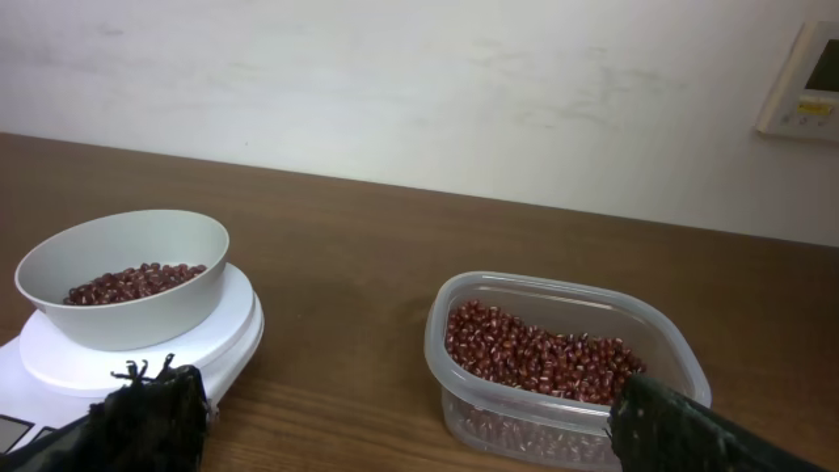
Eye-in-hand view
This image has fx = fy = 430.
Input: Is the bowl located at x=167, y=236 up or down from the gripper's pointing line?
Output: down
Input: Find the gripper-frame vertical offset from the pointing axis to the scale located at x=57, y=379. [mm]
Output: down 111
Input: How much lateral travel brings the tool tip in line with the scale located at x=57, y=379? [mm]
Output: left 215
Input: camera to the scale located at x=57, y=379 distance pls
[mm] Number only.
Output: 251
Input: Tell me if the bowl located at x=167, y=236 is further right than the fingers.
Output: No.
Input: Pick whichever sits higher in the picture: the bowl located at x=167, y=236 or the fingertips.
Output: The bowl located at x=167, y=236.
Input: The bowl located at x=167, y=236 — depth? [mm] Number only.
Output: 334
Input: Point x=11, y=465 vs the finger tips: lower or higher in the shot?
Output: Lower.
